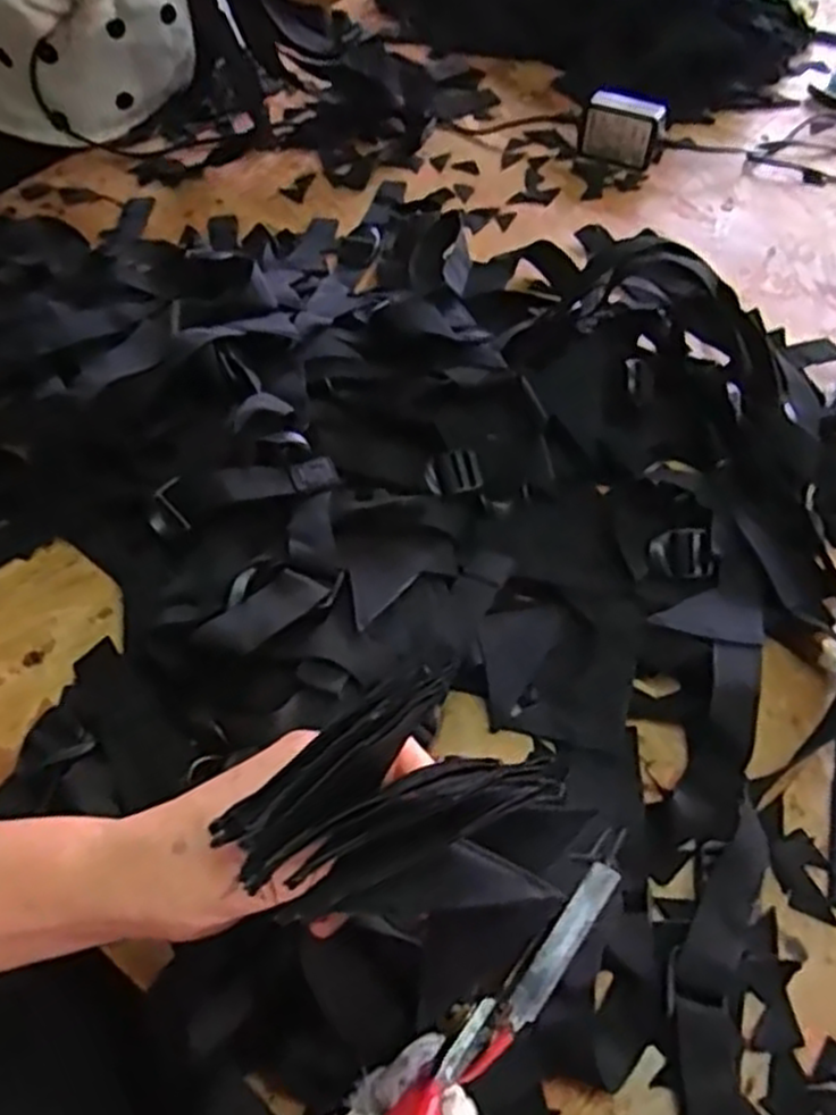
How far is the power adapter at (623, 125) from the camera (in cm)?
76.5
